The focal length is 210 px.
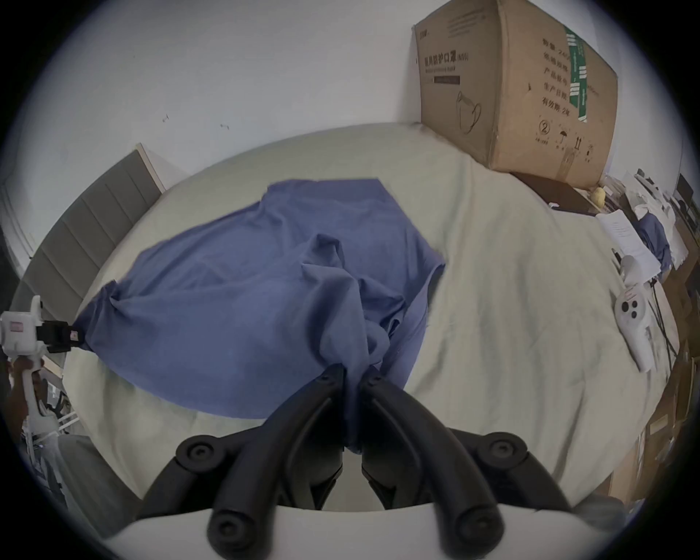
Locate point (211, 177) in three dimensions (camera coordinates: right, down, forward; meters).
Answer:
(-0.554, -0.414, 0.644)

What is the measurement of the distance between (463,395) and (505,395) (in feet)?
0.13

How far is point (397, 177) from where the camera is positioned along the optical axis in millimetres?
354

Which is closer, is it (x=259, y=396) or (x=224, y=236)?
(x=259, y=396)

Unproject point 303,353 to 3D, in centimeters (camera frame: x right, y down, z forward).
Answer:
(-4.0, 6.3, 17.1)

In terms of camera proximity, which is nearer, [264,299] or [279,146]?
[264,299]

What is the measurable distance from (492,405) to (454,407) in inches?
1.35

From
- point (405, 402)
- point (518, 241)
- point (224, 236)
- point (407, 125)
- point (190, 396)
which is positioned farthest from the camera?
point (407, 125)

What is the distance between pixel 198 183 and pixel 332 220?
2.534 ft

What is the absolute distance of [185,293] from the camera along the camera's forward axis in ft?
0.77

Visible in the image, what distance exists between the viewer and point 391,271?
0.679ft

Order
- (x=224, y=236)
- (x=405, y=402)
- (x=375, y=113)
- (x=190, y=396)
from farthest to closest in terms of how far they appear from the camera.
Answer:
(x=375, y=113) > (x=224, y=236) > (x=190, y=396) > (x=405, y=402)

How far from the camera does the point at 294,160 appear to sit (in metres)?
0.51

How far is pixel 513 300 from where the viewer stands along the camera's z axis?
0.566 ft

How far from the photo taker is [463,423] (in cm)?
12.0

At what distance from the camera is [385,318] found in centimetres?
17.6

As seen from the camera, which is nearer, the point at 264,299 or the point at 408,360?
the point at 408,360

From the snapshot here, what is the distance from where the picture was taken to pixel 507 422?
0.358ft

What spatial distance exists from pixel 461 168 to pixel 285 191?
0.37 m

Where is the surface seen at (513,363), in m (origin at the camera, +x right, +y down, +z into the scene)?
(0.146, 0.074, 0.137)

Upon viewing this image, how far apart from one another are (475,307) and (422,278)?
0.203 ft

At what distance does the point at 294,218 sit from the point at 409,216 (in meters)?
0.16

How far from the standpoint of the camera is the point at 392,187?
32.8 cm
